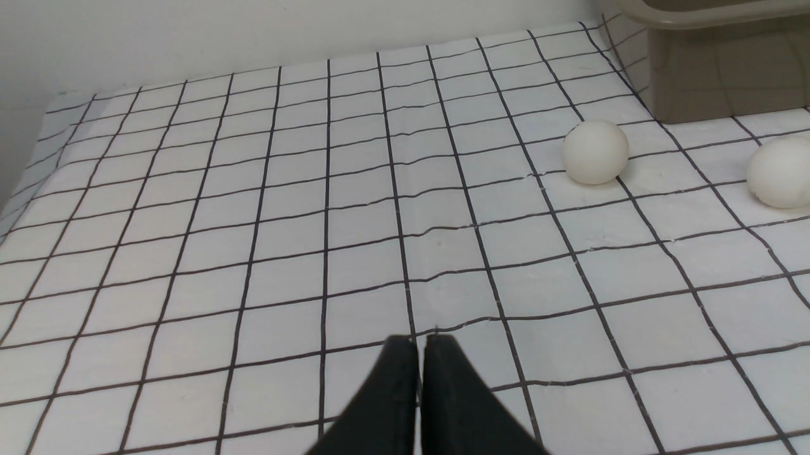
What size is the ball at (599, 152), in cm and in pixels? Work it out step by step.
True size ≈ 3.9 cm
Edge pixels: (562, 152), (629, 152)
Size in pixels = 629 - 562 = 67 px
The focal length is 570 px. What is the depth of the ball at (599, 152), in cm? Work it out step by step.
Depth = focal length × true size / size in pixels = 570 × 3.9 / 67 = 33.2 cm
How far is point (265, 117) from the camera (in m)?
0.485
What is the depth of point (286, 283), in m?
0.335
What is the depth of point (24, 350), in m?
0.321
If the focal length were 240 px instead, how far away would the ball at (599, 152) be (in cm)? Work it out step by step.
Depth = focal length × true size / size in pixels = 240 × 3.9 / 67 = 14.0 cm
